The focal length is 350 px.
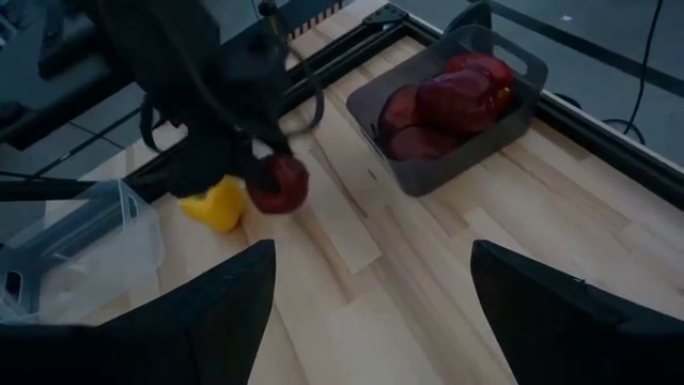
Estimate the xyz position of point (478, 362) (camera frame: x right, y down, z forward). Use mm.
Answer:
(120, 149, 309)

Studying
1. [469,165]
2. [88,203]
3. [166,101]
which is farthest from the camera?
[88,203]

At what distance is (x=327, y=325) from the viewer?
368mm

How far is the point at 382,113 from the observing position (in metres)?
0.41

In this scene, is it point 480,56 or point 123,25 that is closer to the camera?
point 123,25

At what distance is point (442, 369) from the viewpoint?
314mm

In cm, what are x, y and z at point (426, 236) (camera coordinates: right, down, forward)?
(9.2, 4.6, 38.7)

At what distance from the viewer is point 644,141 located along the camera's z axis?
1.20m

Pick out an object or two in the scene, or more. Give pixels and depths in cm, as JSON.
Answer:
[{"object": "yellow pepper", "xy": [214, 203], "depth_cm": 43.0}]

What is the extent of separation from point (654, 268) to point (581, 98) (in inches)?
52.80

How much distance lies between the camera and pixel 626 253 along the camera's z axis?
0.32 m

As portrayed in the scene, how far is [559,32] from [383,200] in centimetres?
169.0

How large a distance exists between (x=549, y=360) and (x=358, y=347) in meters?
0.30

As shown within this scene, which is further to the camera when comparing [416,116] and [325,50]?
[325,50]

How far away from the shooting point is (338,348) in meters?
0.35

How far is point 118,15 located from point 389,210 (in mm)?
311

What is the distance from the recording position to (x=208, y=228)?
1.627ft

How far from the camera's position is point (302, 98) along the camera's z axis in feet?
1.90
